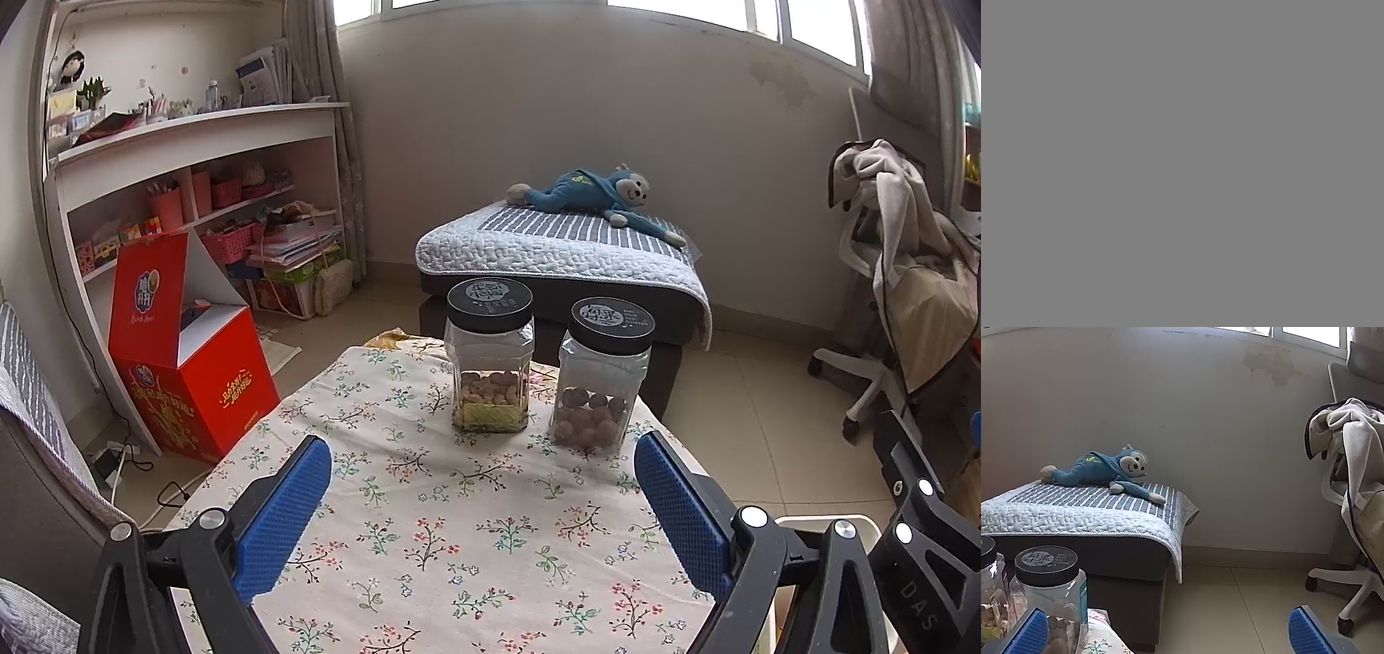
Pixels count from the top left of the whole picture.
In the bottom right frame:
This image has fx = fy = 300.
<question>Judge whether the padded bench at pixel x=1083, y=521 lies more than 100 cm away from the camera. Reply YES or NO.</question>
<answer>NO</answer>
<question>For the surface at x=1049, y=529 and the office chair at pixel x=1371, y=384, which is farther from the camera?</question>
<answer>the office chair at pixel x=1371, y=384</answer>
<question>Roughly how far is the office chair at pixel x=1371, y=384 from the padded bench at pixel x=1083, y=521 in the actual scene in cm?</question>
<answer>131.8 cm</answer>
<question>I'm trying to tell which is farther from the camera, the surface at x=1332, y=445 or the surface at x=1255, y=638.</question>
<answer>the surface at x=1332, y=445</answer>
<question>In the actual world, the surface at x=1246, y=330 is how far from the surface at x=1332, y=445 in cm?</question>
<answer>63.0 cm</answer>
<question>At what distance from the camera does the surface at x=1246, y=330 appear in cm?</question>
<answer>118.6 cm</answer>
